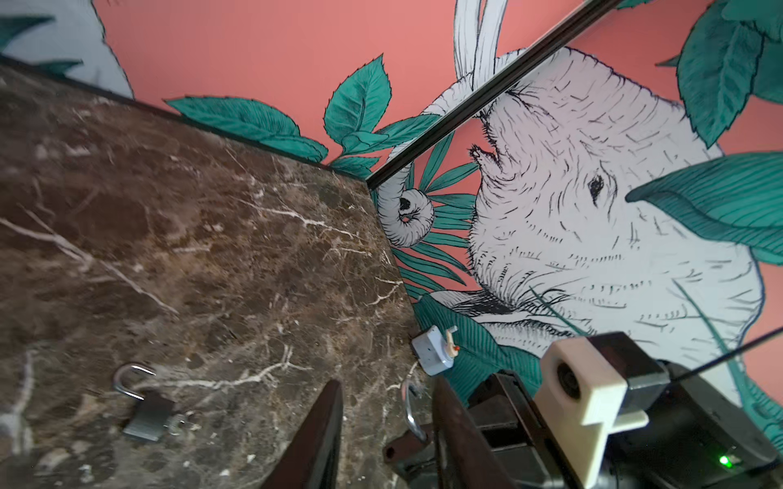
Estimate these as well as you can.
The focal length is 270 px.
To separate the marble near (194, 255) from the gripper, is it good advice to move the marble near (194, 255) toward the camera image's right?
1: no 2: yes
1: no
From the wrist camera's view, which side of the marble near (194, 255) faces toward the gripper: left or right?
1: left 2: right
2: right
